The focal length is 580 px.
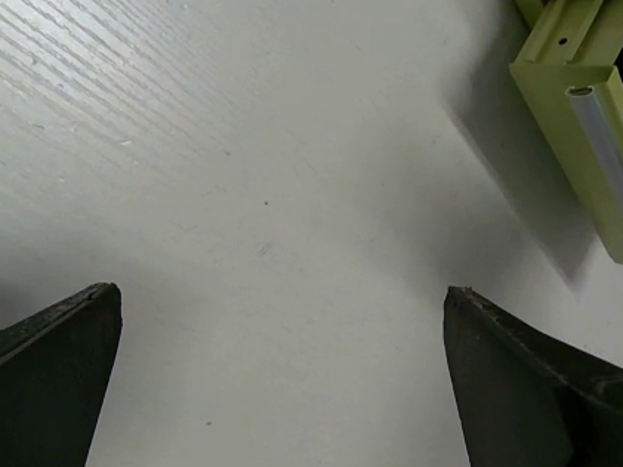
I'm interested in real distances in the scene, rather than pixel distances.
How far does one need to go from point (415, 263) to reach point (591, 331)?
0.281 m

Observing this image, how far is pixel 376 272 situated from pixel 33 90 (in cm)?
19.4

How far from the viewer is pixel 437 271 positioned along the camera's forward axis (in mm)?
354

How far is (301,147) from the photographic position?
26.4 centimetres

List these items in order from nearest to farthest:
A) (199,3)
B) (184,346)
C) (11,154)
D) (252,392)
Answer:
(11,154)
(199,3)
(184,346)
(252,392)

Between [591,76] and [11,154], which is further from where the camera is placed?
[591,76]

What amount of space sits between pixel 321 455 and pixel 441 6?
0.825 feet

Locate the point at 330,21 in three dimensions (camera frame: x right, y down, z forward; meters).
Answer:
(0.009, -0.095, 0.259)

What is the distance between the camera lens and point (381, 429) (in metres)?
0.354

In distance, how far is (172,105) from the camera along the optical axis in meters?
0.220

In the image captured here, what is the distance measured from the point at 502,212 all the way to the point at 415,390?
13.0 cm

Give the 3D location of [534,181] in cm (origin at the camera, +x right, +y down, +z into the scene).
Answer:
(15.5, -3.7, 40.6)

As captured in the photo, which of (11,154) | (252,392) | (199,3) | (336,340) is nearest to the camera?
(11,154)

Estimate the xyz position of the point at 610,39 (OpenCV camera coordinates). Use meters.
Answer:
(0.147, -0.096, 0.287)

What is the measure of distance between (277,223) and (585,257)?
33.0 cm

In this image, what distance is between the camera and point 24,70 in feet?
0.604

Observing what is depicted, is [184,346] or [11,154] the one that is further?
[184,346]

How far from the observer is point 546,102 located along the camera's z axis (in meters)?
0.326

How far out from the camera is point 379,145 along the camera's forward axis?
0.297m

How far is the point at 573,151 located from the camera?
13.88 inches

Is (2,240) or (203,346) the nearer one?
(2,240)

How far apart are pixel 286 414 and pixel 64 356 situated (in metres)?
0.199

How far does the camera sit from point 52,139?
19.5cm
